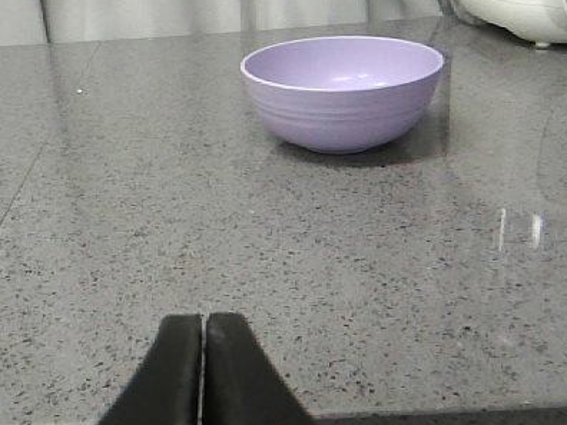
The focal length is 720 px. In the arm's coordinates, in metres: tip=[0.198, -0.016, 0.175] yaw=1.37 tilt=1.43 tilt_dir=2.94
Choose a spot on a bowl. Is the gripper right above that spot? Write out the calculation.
Bowl: pixel (342, 92)
Where the gripper would land: below the image
Error right in the image ~ 0.085 m
Error up in the image ~ 0.314 m
Image right, in the arm's axes = (cos(yaw), sin(yaw)) = (cos(1.37), sin(1.37)) = (0.199, 0.980)
Image up, in the arm's axes = (-sin(yaw), cos(yaw)) = (-0.980, 0.199)
Move = error right * image right + error up * image up = 0.085 * (0.199, 0.980) + 0.314 * (-0.980, 0.199) = (-0.291, 0.146) m
Target = tip + move = (0.198, -0.016) + (-0.291, 0.146) = (-0.093, 0.130) m
Length of the move = sqrt((-0.291)**2 + 0.146**2) = 0.326 m
Lined up (within 0.02 m)? 0.326 >= 0.02, so no
